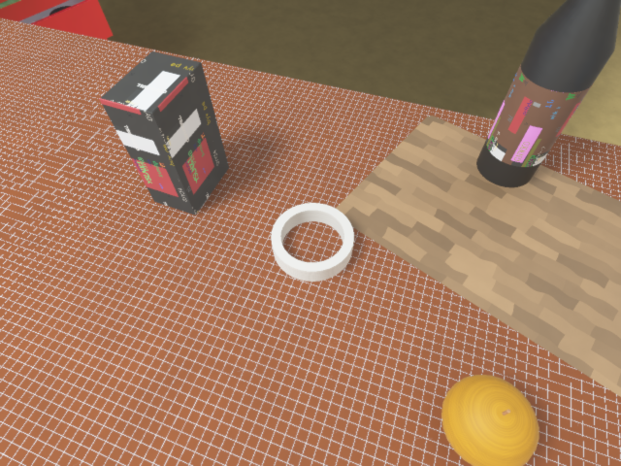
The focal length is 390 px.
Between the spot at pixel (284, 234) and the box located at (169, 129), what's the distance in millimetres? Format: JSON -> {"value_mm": 179}
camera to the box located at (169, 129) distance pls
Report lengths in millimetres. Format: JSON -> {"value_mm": 414}
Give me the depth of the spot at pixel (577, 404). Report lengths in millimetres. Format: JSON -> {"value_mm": 380}
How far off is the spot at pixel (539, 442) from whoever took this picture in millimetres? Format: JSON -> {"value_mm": 362}
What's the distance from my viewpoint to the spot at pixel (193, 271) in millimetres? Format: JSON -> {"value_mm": 470}
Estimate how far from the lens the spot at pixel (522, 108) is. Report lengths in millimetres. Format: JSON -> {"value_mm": 448}
